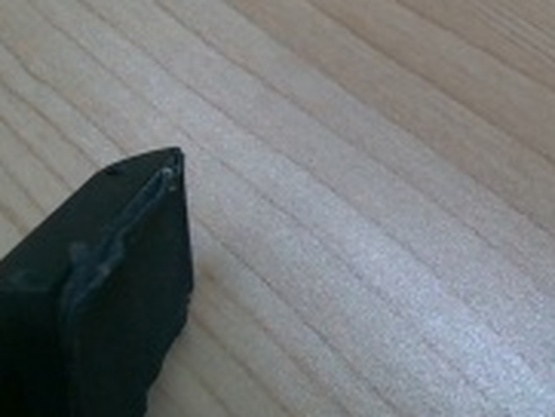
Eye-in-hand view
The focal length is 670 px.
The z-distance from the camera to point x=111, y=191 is 0.08 meters.
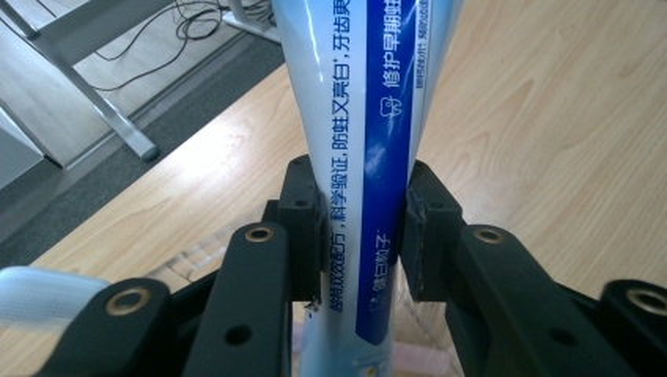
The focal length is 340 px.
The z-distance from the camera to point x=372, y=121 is 0.08 meters.
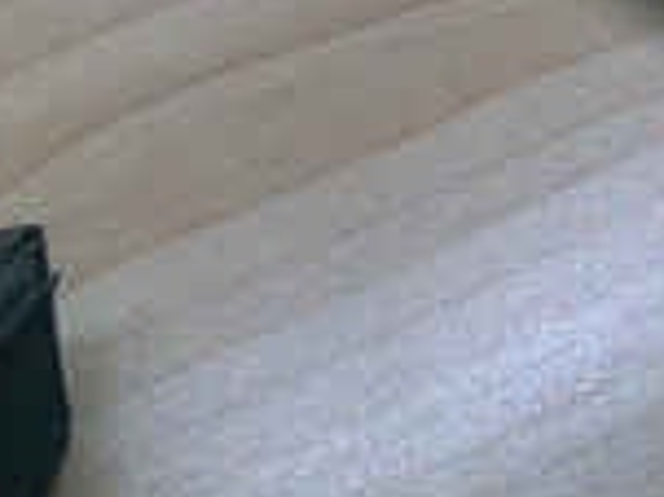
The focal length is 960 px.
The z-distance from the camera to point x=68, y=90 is 0.12 meters.
